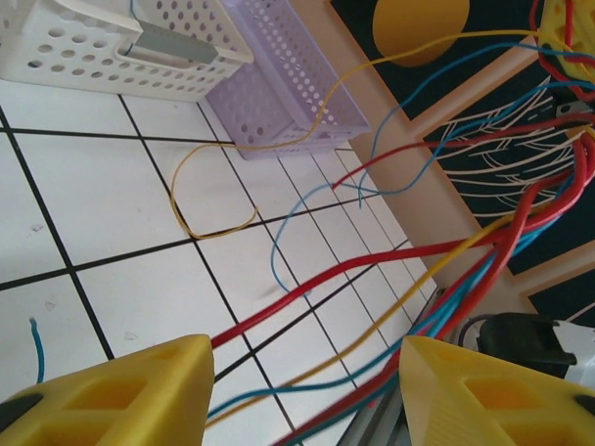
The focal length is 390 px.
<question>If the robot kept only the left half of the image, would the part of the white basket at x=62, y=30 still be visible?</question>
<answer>yes</answer>
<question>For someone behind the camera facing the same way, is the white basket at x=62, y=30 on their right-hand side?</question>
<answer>no</answer>
